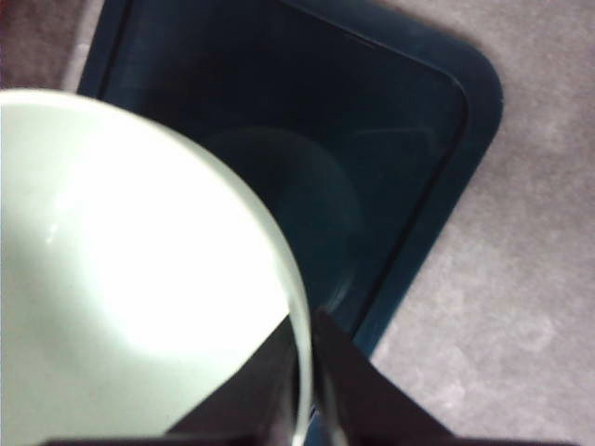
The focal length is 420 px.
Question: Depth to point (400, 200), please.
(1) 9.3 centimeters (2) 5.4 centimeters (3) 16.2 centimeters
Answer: (3) 16.2 centimeters

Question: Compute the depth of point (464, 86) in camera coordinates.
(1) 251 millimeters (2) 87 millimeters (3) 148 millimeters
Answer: (3) 148 millimeters

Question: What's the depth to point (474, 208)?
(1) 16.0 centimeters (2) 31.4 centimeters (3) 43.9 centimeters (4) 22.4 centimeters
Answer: (1) 16.0 centimeters

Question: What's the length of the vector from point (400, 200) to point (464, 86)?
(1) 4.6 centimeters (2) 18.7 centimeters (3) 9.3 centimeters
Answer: (1) 4.6 centimeters

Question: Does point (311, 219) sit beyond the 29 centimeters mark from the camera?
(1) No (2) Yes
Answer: (1) No

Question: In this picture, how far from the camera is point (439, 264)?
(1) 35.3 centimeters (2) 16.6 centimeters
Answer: (2) 16.6 centimeters

